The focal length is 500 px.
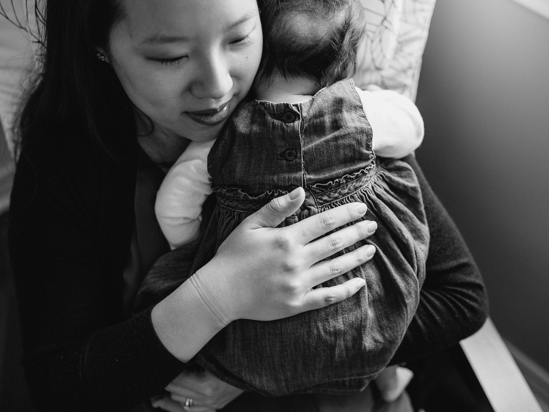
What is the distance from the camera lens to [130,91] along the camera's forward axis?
0.75m

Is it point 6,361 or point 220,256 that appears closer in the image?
point 220,256

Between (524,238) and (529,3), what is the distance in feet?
1.76

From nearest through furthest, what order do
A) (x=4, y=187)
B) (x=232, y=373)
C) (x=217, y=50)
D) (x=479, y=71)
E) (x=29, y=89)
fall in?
(x=217, y=50)
(x=232, y=373)
(x=29, y=89)
(x=479, y=71)
(x=4, y=187)

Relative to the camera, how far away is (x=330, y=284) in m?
0.77

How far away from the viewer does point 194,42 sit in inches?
25.9

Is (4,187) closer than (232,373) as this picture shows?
No

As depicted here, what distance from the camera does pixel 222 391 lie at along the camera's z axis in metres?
0.85

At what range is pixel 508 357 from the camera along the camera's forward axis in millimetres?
964

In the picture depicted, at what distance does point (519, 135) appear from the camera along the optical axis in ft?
3.63

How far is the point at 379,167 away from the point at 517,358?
0.86m

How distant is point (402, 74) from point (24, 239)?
0.77 meters

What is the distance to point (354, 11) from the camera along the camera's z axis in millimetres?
840

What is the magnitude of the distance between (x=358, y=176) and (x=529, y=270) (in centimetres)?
70

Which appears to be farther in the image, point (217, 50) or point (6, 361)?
point (6, 361)

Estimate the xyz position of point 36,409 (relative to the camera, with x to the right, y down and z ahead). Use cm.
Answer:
(-40, 35, 86)

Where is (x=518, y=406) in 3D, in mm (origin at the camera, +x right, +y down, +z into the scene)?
(437, 357, 896)

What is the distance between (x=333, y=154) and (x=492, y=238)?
28.9 inches

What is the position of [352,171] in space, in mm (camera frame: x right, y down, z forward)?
(120, -53, 767)

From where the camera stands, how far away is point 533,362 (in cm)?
134

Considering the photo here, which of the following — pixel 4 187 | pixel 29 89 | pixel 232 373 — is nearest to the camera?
pixel 232 373

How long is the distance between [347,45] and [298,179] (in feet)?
0.85

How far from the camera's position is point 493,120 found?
3.75ft
